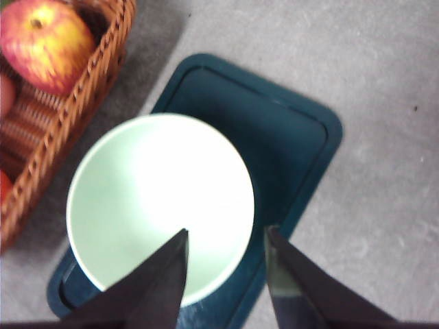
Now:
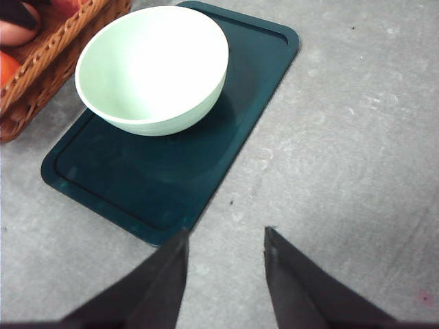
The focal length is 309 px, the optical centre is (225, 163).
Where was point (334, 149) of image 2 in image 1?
[375, 293]
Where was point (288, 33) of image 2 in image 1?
[326, 118]
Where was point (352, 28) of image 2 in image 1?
[415, 108]
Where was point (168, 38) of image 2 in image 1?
[176, 143]
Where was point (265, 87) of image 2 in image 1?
[297, 201]
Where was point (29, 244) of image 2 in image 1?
out of view
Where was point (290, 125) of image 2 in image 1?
[325, 255]
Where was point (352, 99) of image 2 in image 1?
[403, 223]
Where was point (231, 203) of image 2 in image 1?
out of view
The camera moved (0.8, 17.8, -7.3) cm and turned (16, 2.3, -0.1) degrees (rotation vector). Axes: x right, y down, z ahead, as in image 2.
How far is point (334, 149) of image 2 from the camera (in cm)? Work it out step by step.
In image 1: (375, 293)
Lens distortion: small
Without the rotation = (375, 293) rotated by (-16, -2.3, 0.1) degrees = (385, 408)
Disparity in y = 408 - 149 = 259 px
Pixels from centre = 408 - 163 = 245 px
Depth = (focal length * move down - pixels from centre * move ahead) / disparity = (309 * 17.8 - 245 * (-7.3)) / 259 = (5500.2 - (-1788.5)) / 259 = 7288.7 / 259 = 28.1 cm
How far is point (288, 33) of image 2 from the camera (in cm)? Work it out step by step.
In image 1: (326, 118)
Lens distortion: small
Without the rotation = (326, 118) rotated by (-16, -2.3, 0.1) degrees = (312, 205)
Disparity in y = 205 - 33 = 172 px
Pixels from centre = 205 - 163 = 42 px
Depth = (focal length * move down - pixels from centre * move ahead) / disparity = (309 * 17.8 - 42 * (-7.3)) / 172 = (5500.2 - (-306.6)) / 172 = 5806.8 / 172 = 33.8 cm
